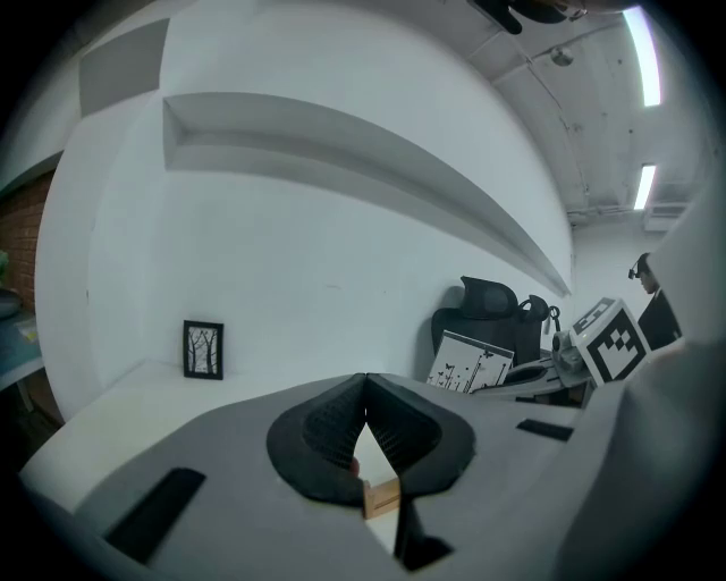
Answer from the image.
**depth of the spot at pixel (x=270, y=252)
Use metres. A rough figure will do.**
Roughly 0.42 m

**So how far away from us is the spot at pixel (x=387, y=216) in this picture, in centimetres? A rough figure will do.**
Roughly 56 cm

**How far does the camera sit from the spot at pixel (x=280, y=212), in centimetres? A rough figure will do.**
Roughly 43 cm

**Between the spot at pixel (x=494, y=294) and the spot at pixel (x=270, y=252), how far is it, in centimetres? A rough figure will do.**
Roughly 86 cm

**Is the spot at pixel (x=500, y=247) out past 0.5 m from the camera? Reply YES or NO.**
YES

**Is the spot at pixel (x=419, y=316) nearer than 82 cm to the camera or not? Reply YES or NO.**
YES

